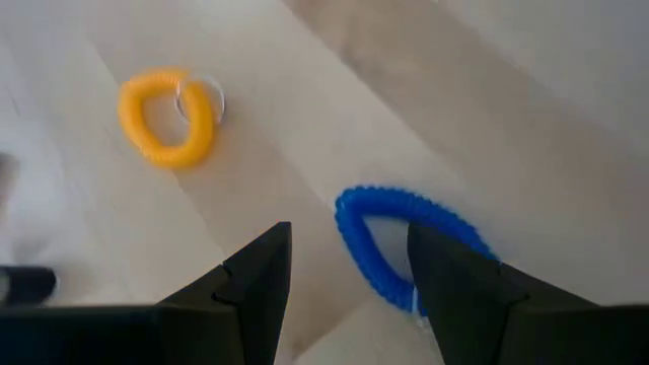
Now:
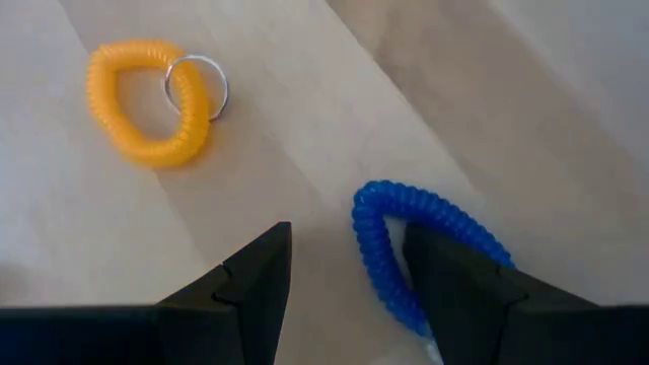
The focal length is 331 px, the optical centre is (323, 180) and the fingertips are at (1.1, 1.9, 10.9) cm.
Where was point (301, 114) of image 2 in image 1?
[290, 118]
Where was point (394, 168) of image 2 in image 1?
[378, 166]
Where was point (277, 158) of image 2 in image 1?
[273, 156]
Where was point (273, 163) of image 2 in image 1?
[270, 160]
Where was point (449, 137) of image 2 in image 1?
[424, 130]
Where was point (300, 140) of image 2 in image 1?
[291, 141]
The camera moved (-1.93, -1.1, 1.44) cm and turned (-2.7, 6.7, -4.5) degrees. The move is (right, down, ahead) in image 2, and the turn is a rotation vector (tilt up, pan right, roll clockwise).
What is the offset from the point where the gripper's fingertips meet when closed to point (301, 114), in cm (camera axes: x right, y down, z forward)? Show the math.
Same point in image 1: (290, 118)
Lens distortion: small
With the camera's turn undone = (290, 118) rotated by (2.7, -6.7, 4.5) degrees = (256, 96)
Parallax in x = 256 - 301 = -45 px
Pixels from centre = 256 - 323 = -67 px
Depth = (focal length * move right - pixels from centre * move ahead) / parallax = (331 * (-1.93) - (-67) * 1.44) / (-45) = (-638.83 - (-96.48)) / (-45) = -542.35 / (-45) = 12.1 cm
Right of the camera = (x - centre x) * depth / focal length = (301 - 323) * 12.1 / 331 = -0.8 cm
Down from the camera = (y - centre y) * depth / focal length = (114 - 180) * 12.1 / 331 = -2.4 cm
From the fingertips = (right, down, depth) - fingertips = (-0.8, -2.4, 12.1) - (1.1, 1.9, 10.9) = (-1.9, -4.3, 1.2) cm
Between the fingers? no
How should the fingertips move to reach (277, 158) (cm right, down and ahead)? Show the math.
Same point in image 1: (273, 156)
Lens distortion: small
With the camera's turn undone = (273, 156) rotated by (2.7, -6.7, 4.5) degrees = (235, 134)
Parallax in x = 235 - 277 = -42 px
Pixels from centre = 235 - 323 = -88 px
Depth = (focal length * move right - pixels from centre * move ahead) / parallax = (331 * (-1.93) - (-88) * 1.44) / (-42) = (-638.83 - (-126.72)) / (-42) = -512.11 / (-42) = 12.2 cm
Right of the camera = (x - centre x) * depth / focal length = (277 - 323) * 12.2 / 331 = -1.7 cm
Down from the camera = (y - centre y) * depth / focal length = (158 - 180) * 12.2 / 331 = -0.8 cm
From the fingertips = (right, down, depth) - fingertips = (-1.7, -0.8, 12.2) - (1.1, 1.9, 10.9) = (-2.8, -2.7, 1.3) cm
Between the fingers? no
